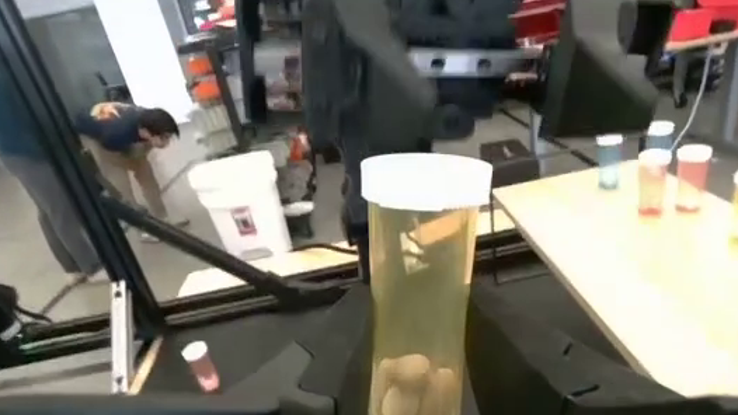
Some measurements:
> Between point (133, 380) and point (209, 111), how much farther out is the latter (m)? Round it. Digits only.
2.0
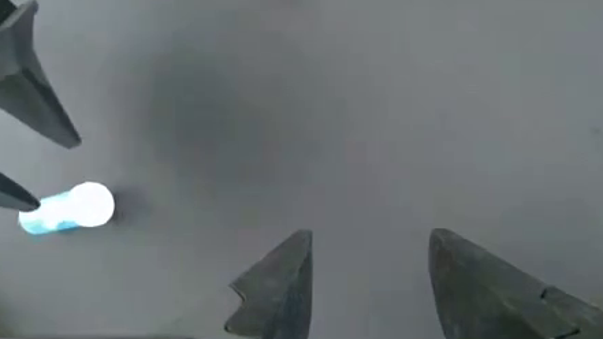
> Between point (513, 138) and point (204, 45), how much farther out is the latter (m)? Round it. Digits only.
0.1
